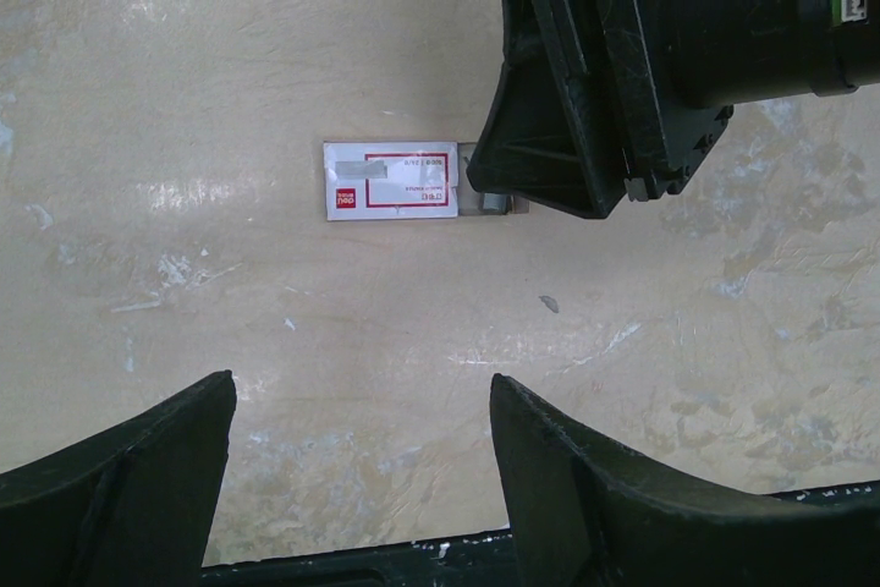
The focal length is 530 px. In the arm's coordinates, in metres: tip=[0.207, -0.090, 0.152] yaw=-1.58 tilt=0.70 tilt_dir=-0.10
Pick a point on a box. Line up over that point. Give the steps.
Box: pixel (391, 180)
Spot straight below the gripper: (352, 304)
Offset right in the image ≈ 0.019 m
Offset up in the image ≈ 0.066 m
Image right, in the arm's axes = (cos(yaw), sin(yaw)) = (cos(-1.58), sin(-1.58)) = (-0.009, -1.000)
Image up, in the arm's axes = (-sin(yaw), cos(yaw)) = (1.000, -0.009)
Move = offset right × image right + offset up × image up = 0.019 × (-0.009, -1.000) + 0.066 × (1.000, -0.009) = (0.066, -0.020) m
New position = tip + move = (0.207, -0.090) + (0.066, -0.020) = (0.273, -0.110) m
Distance to move = √(0.066² + (-0.020)²) = 0.069 m
Lined up already (within 0.02 m)? 0.069 ≥ 0.02, so no
